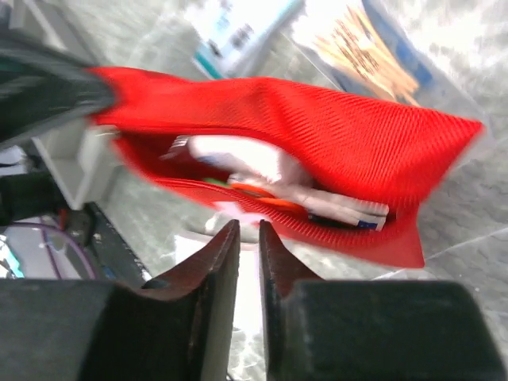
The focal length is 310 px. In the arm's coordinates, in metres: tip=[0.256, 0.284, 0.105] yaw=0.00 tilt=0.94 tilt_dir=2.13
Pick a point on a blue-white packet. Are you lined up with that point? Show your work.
Blue-white packet: at (239, 28)
Where the gripper would land if lowered vertically: (326, 203)
Offset right in the image ≈ -0.064 m
Offset up in the image ≈ 0.126 m
Image right, in the arm's axes = (cos(yaw), sin(yaw)) = (cos(0.00), sin(0.00)) = (1.000, 0.000)
Image up, in the arm's axes = (-sin(yaw), cos(yaw)) = (0.000, 1.000)
Move = offset right * image right + offset up * image up = -0.064 * (1.000, 0.000) + 0.126 * (0.000, 1.000) = (-0.064, 0.126) m
Target = tip + move = (0.256, 0.284) + (-0.064, 0.126) = (0.192, 0.410) m
Length of the move = sqrt((-0.064)^2 + 0.126^2) = 0.141 m
Lined up (within 0.02 m)? 0.141 >= 0.02, so no
